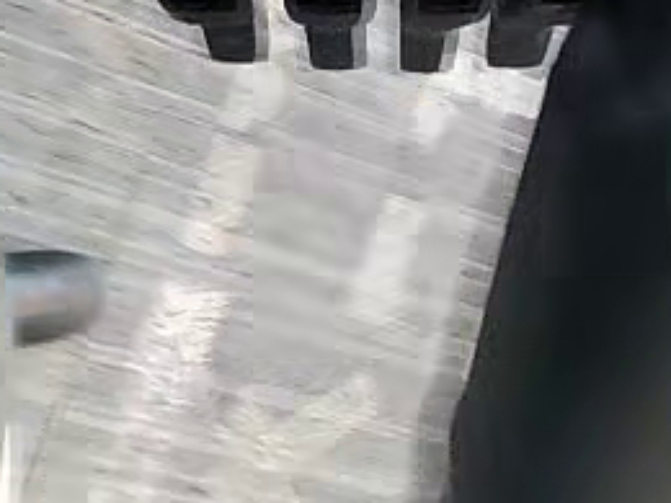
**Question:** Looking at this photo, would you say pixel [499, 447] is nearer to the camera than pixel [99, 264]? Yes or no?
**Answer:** yes

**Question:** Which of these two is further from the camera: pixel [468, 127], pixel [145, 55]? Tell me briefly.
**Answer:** As for pixel [468, 127] and pixel [145, 55], the farther away is pixel [468, 127].

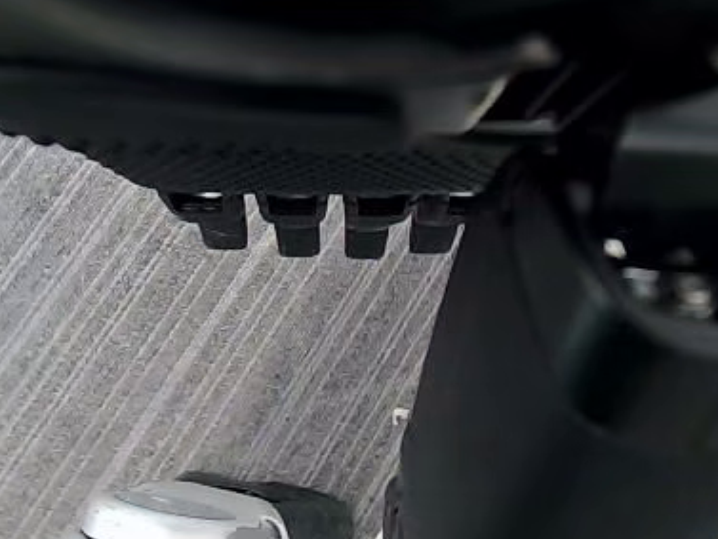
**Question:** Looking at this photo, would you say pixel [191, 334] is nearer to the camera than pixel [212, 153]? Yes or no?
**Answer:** no

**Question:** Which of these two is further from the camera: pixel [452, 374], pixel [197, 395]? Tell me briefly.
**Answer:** As for pixel [452, 374] and pixel [197, 395], the farther away is pixel [197, 395].

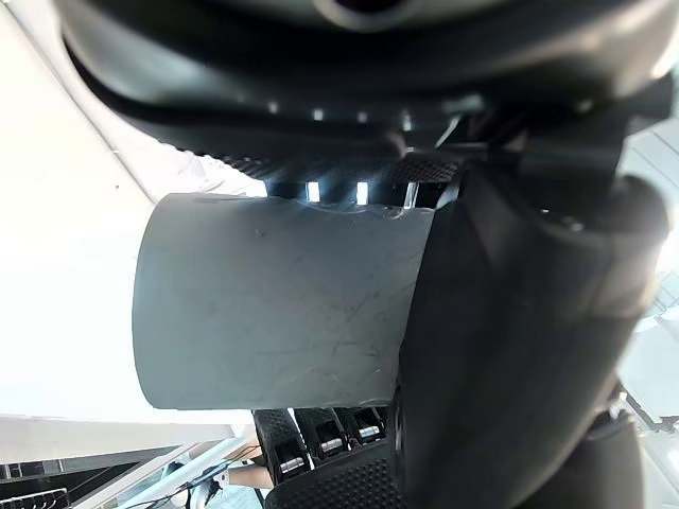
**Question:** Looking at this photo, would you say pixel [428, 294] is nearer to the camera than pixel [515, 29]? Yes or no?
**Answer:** no

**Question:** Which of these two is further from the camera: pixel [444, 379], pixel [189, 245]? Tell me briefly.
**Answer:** As for pixel [444, 379] and pixel [189, 245], the farther away is pixel [189, 245].

